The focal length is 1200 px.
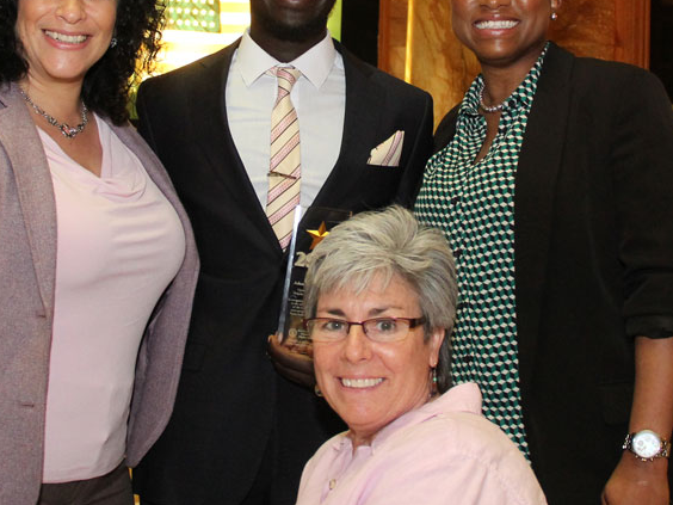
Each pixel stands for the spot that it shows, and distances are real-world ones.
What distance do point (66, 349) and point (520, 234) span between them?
2.67 ft

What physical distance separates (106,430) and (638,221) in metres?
1.01

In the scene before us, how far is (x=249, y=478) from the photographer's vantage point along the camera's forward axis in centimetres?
247

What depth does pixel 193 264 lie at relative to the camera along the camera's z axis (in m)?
2.40

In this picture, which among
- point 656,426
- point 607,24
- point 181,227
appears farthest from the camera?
point 607,24

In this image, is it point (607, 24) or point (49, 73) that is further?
point (607, 24)

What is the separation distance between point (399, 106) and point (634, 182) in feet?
2.41

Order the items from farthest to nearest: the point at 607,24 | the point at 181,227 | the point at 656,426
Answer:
the point at 607,24 → the point at 181,227 → the point at 656,426

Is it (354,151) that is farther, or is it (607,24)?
(607,24)

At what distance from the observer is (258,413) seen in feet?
8.13

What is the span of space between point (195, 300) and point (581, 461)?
2.91ft

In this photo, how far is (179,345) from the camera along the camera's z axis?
241cm

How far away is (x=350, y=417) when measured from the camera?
1.89m

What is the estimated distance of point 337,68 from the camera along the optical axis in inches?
106

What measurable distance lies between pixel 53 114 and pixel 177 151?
40cm

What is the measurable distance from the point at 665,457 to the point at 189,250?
989mm

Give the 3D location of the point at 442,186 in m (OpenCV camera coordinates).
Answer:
(0.20, -0.12, 2.25)

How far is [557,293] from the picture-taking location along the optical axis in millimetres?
2054

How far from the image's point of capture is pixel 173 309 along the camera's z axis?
2.40m

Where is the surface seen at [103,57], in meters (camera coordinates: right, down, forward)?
(-0.46, -0.38, 2.38)

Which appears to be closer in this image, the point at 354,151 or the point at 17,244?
the point at 17,244

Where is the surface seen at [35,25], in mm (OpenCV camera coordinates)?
(-543, -409, 2174)

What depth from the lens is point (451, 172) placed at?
88.6 inches
